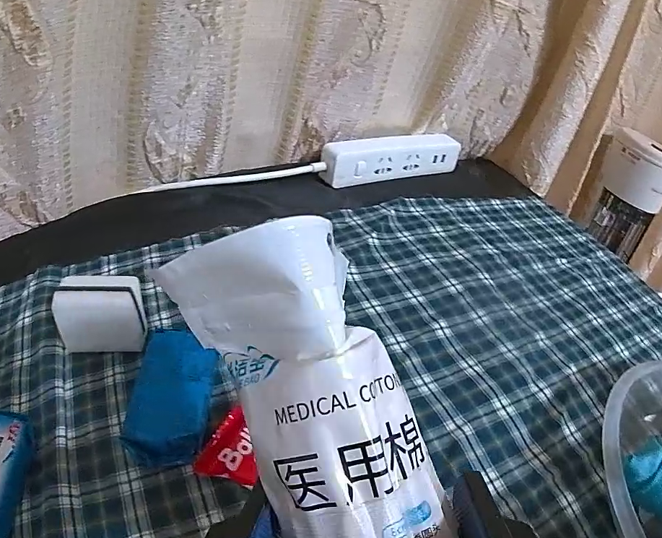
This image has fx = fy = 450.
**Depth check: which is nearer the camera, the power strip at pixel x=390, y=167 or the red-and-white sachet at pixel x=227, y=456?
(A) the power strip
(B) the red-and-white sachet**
B

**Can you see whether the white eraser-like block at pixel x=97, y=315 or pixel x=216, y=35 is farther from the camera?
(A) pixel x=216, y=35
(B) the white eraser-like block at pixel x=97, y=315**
A

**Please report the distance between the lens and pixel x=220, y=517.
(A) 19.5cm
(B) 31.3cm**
A

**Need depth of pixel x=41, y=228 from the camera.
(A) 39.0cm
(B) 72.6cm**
A

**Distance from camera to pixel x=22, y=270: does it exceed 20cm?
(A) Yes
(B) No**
A

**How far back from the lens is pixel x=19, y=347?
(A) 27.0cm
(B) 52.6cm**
A

